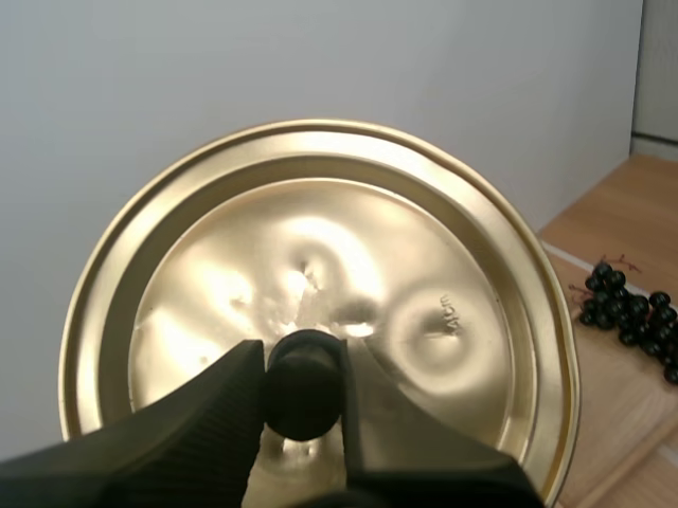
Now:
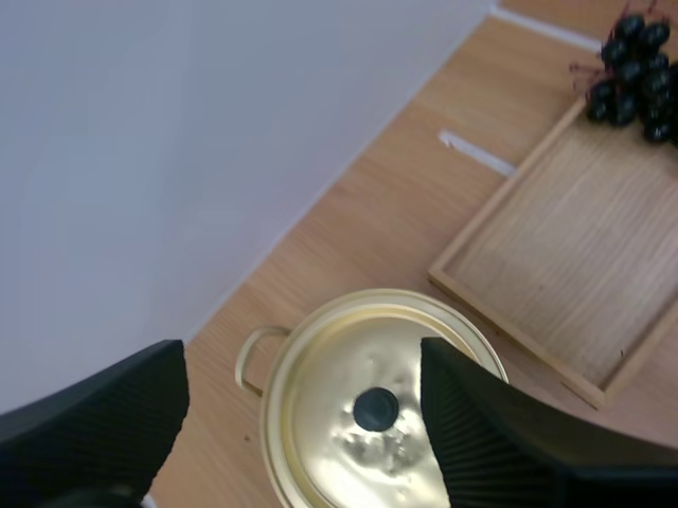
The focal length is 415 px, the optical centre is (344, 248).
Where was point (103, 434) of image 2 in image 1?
on the gripper
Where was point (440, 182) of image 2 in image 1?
hidden
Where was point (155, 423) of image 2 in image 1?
on the gripper
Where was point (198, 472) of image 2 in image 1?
out of view
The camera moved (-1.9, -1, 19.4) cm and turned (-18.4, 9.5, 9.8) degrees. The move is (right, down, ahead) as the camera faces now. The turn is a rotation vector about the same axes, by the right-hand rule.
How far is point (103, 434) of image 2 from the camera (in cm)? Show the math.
Same point in image 1: it moves with the camera, so can't triangulate
Depth ≈ 7.7 cm
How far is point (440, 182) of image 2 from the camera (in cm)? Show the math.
Same point in image 1: hidden, so can't triangulate
Depth ≈ 45.3 cm
